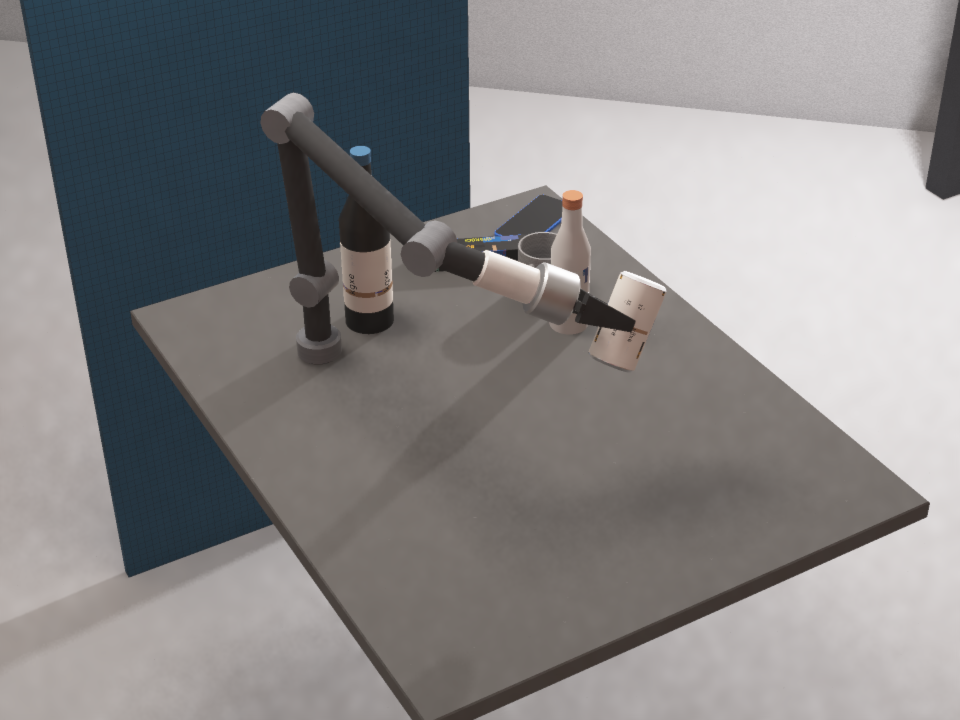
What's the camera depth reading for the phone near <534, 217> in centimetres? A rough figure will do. Around 280cm.
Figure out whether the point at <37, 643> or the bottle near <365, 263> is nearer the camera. The nearer one is the bottle near <365, 263>.
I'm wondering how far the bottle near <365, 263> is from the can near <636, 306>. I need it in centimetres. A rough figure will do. About 50cm.
